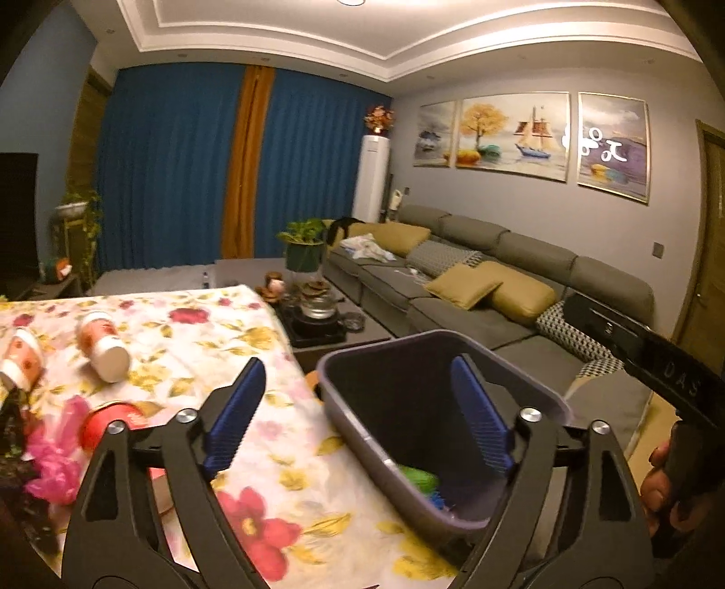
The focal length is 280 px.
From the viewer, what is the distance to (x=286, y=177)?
2957 millimetres

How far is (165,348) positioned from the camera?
12.33 inches

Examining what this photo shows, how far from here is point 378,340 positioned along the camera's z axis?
44.56 inches

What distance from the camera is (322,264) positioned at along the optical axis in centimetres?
286.8

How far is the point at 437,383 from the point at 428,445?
12.4 cm

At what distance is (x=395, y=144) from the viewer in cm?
324.3

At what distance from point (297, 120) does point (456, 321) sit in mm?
2823

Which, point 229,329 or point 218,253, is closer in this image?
point 229,329

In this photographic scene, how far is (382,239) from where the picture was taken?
2734 millimetres

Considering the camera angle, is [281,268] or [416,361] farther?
[281,268]

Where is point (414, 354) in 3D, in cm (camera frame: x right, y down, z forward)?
(7.3, 8.6, 35.1)

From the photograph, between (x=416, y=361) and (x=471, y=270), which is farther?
(x=471, y=270)

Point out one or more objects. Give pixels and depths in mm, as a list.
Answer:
- floral-clothed table [290, 458]: 207 mm
- grey bin [358, 422]: 200 mm

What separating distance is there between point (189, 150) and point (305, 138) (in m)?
1.36

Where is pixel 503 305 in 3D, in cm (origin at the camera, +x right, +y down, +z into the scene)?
(89.9, 10.3, 155.8)

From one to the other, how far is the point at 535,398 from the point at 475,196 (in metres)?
2.42

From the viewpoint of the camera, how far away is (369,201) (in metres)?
3.23

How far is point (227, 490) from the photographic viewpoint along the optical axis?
0.16 m
